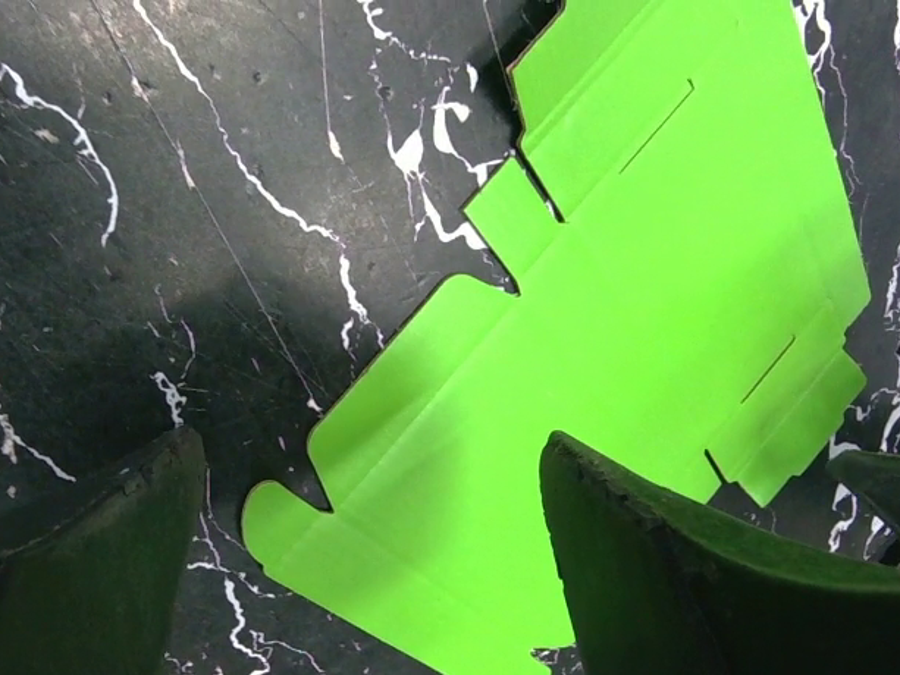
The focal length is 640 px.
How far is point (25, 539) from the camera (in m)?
0.079
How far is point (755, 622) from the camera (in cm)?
6.3
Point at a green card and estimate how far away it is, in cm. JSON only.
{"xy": [661, 351], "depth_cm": 21.7}
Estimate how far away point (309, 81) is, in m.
0.136
